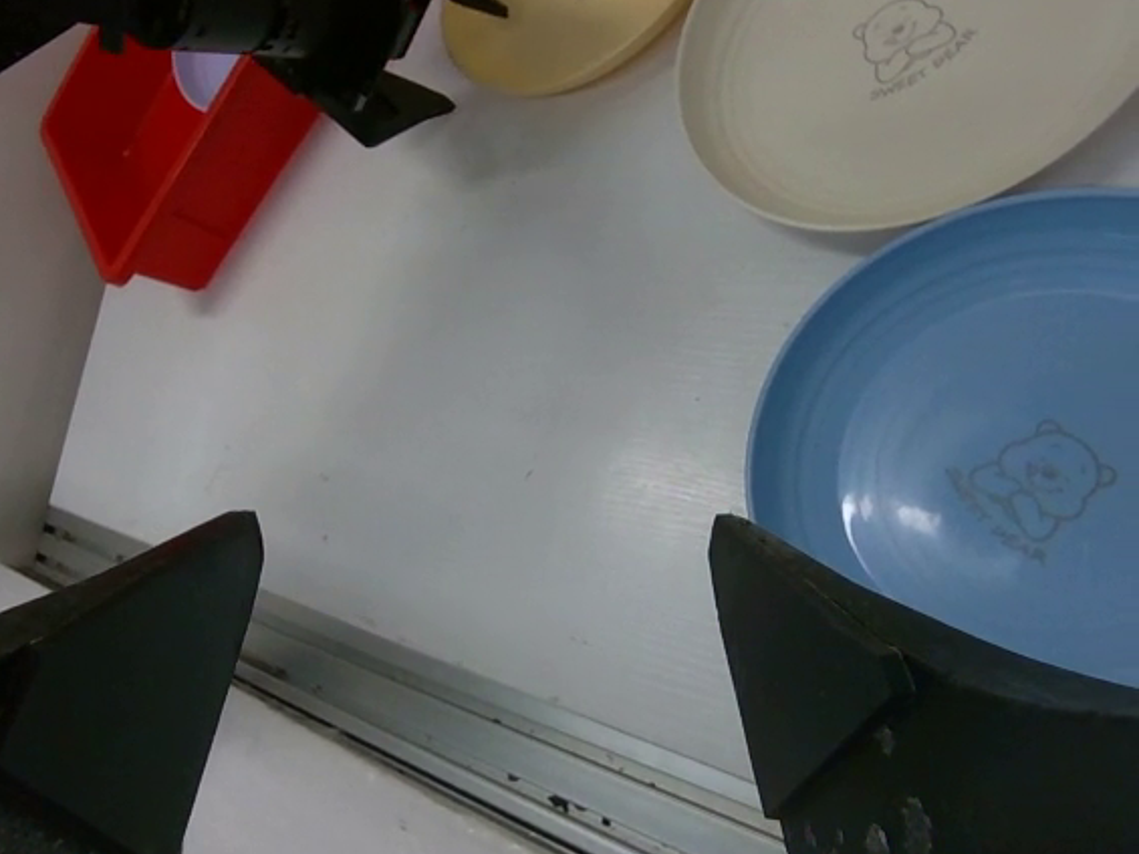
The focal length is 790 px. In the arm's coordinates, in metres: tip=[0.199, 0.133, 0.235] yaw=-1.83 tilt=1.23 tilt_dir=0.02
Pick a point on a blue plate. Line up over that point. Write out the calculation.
Blue plate: at (944, 442)
Going straight down, the gripper lands at: (834, 596)
Gap right in the image ~ 0.047 m
Gap up in the image ~ 0.056 m
Image right, in the arm's axes = (cos(yaw), sin(yaw)) = (cos(-1.83), sin(-1.83)) = (-0.256, -0.967)
Image up, in the arm's axes = (-sin(yaw), cos(yaw)) = (0.967, -0.256)
Move = gap right * image right + gap up * image up = 0.047 * (-0.256, -0.967) + 0.056 * (0.967, -0.256) = (0.042, -0.060) m
Target = tip + move = (0.199, 0.133) + (0.042, -0.060) = (0.241, 0.073) m
Length of the move = sqrt(0.042**2 + (-0.060)**2) = 0.073 m
Lined up to begin with (within 0.02 m)? 0.073 >= 0.02, so no
